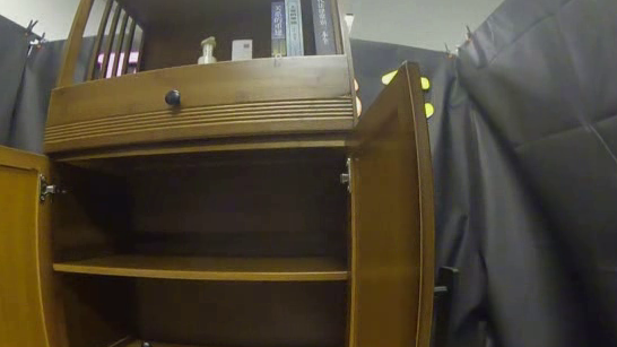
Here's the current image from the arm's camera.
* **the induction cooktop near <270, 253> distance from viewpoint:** No induction cooktop in view
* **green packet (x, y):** No green packet in this image
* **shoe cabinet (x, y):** <214, 102>
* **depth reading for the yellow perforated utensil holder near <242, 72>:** Not in frame
